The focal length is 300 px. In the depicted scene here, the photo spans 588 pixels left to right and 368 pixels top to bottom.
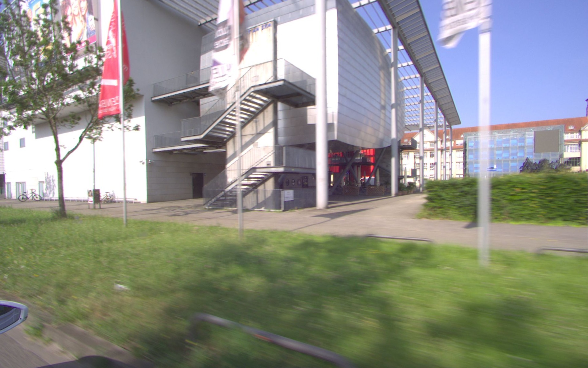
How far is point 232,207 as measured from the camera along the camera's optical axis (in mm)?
16583

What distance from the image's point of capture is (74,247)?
596cm

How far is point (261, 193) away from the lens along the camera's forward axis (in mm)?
18212

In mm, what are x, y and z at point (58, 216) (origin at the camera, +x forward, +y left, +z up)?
(12557, 9873, -1076)

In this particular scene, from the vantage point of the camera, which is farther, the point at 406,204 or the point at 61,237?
the point at 406,204

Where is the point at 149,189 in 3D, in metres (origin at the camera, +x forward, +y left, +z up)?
(24.51, 11.77, 0.00)

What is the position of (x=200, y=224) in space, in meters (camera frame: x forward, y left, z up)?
(10.21, 3.19, -1.15)

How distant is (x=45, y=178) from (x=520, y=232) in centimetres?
4404

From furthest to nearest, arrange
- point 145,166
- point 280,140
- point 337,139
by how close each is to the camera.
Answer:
point 145,166 > point 280,140 > point 337,139

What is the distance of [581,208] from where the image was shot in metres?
8.88

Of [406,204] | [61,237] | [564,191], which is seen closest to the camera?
[61,237]

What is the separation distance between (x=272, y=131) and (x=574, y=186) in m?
13.4

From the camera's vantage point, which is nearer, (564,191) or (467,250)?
(467,250)

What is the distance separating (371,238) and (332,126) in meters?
13.9

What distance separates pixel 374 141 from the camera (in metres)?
26.2

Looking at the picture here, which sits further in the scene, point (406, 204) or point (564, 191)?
point (406, 204)

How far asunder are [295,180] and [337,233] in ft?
118

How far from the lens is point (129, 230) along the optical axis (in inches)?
342

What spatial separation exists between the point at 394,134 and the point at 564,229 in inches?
859

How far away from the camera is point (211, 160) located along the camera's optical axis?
3009cm

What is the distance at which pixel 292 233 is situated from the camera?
26.1 feet

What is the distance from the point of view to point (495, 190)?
10045 mm

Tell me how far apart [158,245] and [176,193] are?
2170 centimetres
